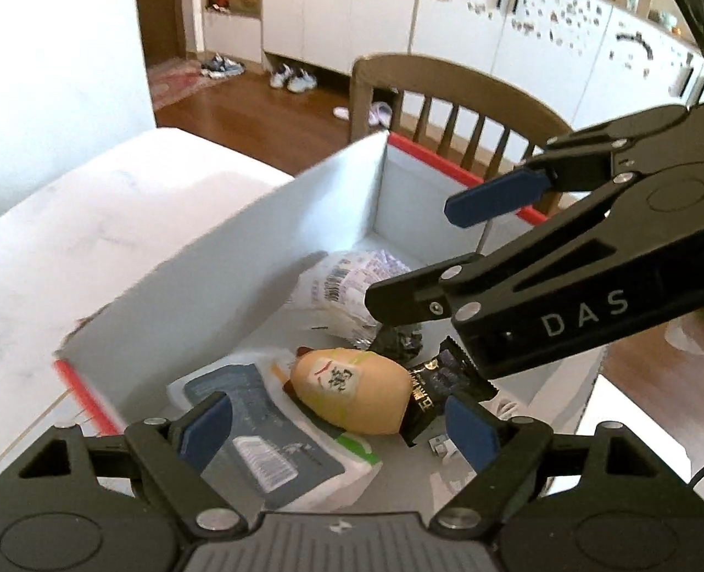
How far is the white table seen at (42, 264) from where the picture was taken?
Answer: Approx. 33.0cm.
Estimate the distance from the camera to the barcode seen at (332, 286).
Answer: Approx. 27.6cm.
Which lies at a shorter distance from the camera: the tan bun-shaped toy seen at (349, 390) or the dark snack wrapper seen at (448, 379)?
Answer: The tan bun-shaped toy.
what's the gap in depth from point (100, 337) to the white cardboard box seen at (234, 264)
Answer: Approx. 6.8cm.
Is the camera closer to point (346, 81) than to point (457, 241)? True or false?
Answer: False.
For this image, determine the depth of point (153, 411).
Answer: Approx. 24.4cm.
